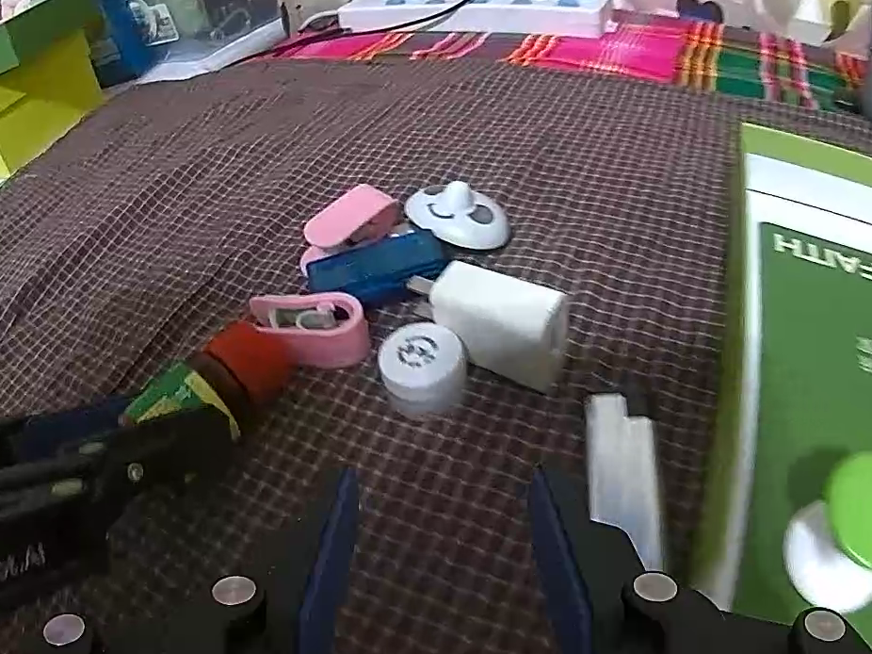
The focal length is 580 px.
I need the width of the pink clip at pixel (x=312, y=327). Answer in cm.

Somewhere near 3.6 centimeters.

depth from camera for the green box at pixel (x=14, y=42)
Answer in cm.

Its depth is about 34.2 centimeters.

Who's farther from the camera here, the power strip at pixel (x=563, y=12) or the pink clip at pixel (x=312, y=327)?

It would be the power strip.

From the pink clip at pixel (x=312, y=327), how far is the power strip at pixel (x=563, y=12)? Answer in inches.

Looks like 14.2 inches.

